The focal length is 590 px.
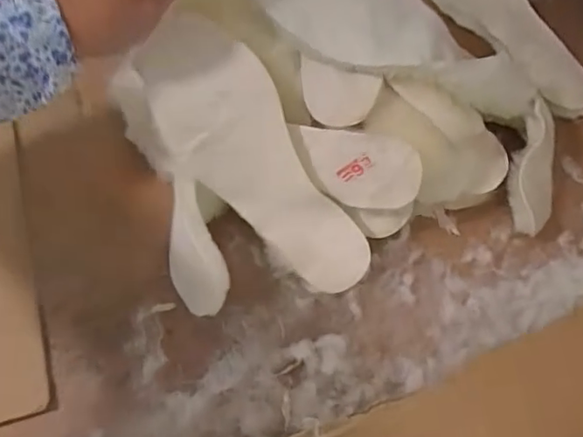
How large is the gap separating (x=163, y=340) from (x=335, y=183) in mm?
195

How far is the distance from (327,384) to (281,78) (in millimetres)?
252

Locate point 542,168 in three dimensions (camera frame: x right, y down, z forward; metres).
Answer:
(0.221, -0.044, 0.526)

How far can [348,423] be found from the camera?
0.434 m

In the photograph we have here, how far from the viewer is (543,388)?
44.7 centimetres

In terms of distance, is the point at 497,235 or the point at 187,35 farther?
the point at 497,235

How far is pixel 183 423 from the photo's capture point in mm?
464

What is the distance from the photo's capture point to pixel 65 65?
15.50 inches

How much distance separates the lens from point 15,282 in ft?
1.579

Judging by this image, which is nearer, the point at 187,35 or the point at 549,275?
the point at 187,35

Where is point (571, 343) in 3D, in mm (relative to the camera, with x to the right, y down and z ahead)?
(216, 97, 462)

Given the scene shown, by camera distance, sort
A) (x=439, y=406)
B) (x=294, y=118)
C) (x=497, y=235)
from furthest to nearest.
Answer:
1. (x=497, y=235)
2. (x=294, y=118)
3. (x=439, y=406)

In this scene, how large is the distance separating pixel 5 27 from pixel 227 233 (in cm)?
23.5

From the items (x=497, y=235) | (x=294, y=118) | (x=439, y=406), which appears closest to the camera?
(x=439, y=406)

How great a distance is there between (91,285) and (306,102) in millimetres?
242

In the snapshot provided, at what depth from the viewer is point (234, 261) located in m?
0.512

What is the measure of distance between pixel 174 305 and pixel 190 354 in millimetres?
44

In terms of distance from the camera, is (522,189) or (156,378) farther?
(522,189)

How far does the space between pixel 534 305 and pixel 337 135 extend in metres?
0.221

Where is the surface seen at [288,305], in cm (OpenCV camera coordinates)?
(-0.3, 7.5, 50.2)

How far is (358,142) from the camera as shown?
469mm

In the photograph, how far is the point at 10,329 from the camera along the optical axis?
46.9cm

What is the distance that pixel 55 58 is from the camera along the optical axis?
1.267ft
